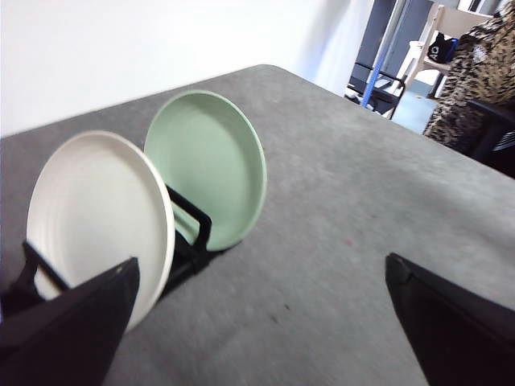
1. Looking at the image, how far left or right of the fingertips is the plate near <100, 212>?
Left 7.2 in.
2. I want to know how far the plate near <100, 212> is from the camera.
16.1 in.
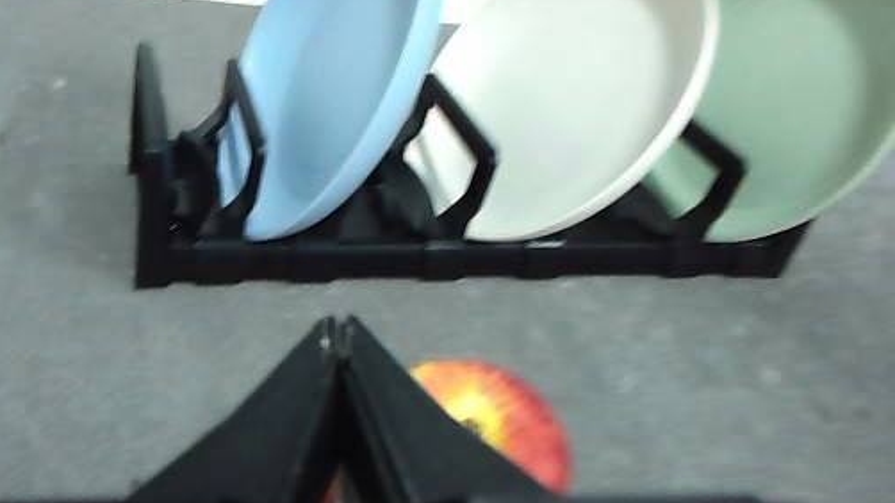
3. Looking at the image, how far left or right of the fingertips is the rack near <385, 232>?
Right 1.1 in.
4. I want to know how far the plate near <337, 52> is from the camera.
17.7 in.
